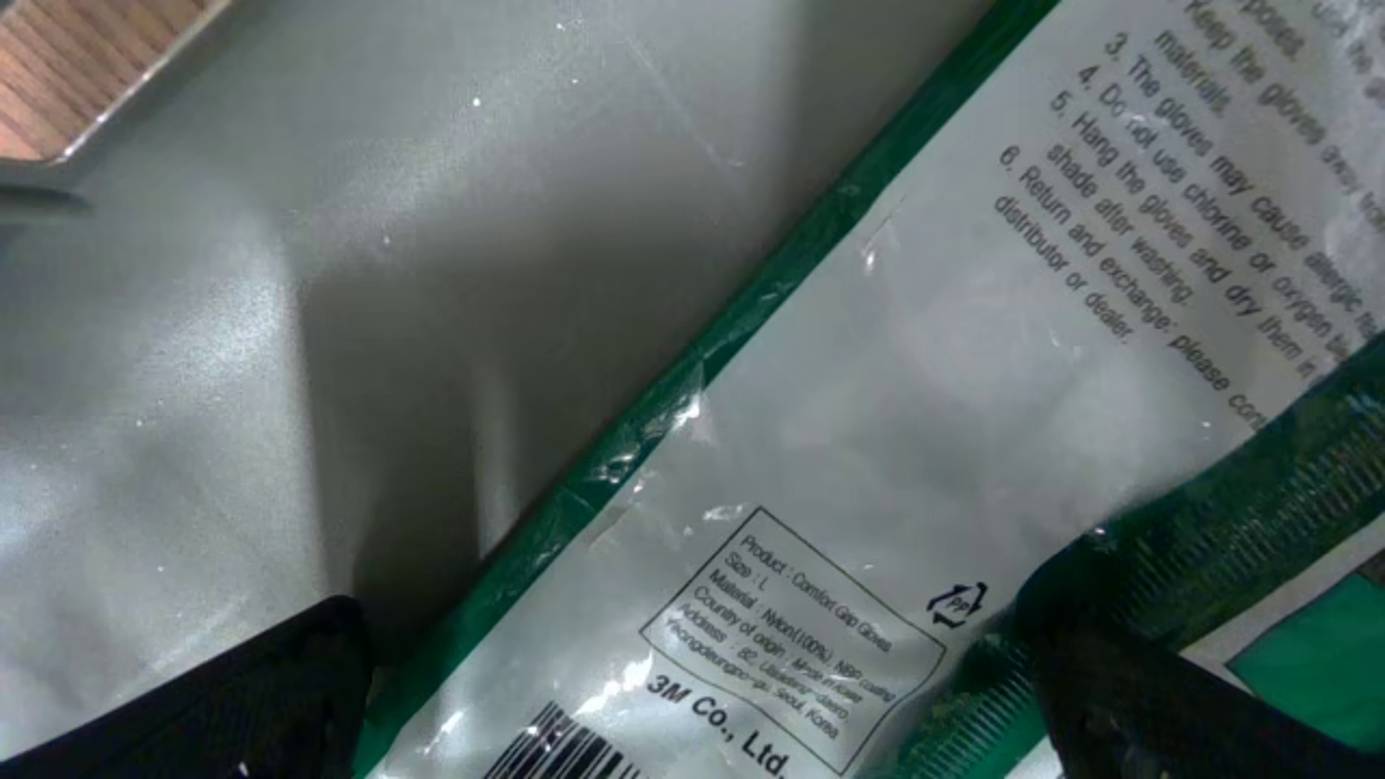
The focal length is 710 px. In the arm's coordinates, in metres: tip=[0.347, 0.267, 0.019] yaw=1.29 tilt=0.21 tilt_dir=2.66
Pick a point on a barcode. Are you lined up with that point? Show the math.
Barcode: at (559, 736)
Spot straight below the gripper: (690, 639)
Offset right in the image ≈ -0.018 m
Offset up in the image ≈ -0.013 m
Image right, in the arm's axes = (cos(yaw), sin(yaw)) = (cos(1.29), sin(1.29)) = (0.277, 0.961)
Image up, in the arm's axes = (-sin(yaw), cos(yaw)) = (-0.961, 0.277)
Move = offset right × image right + offset up × image up = -0.018 × (0.277, 0.961) + (-0.013) × (-0.961, 0.277) = (0.008, -0.021) m
New position = tip + move = (0.347, 0.267) + (0.008, -0.021) = (0.355, 0.246) m
Distance to move = √(0.008² + (-0.021)²) = 0.022 m
Lined up (within 0.02 m)? 0.022 ≥ 0.02, so no
